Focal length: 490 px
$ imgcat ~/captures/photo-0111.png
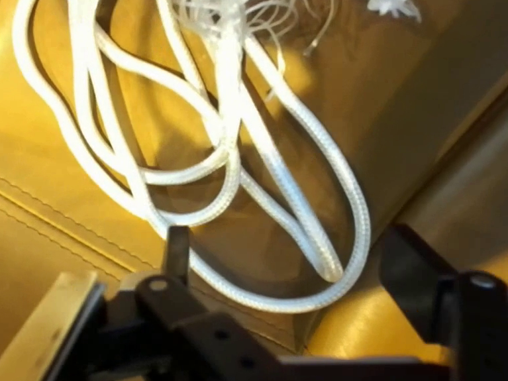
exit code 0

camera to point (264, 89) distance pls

207 millimeters

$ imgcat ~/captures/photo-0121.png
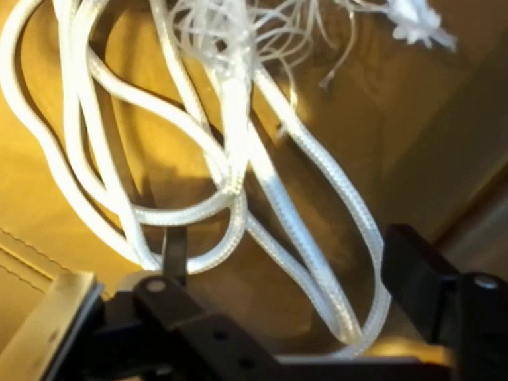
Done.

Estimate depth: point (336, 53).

177 millimeters

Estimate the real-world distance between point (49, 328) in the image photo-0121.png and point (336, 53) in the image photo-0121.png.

132 millimeters

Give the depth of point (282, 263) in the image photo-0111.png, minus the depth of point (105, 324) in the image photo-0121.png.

121 millimeters

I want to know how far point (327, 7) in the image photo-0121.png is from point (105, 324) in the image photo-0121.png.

127 millimeters

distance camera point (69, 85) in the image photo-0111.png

212 millimeters

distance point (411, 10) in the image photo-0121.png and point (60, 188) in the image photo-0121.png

149 millimeters

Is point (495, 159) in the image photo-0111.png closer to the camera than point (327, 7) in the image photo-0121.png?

no

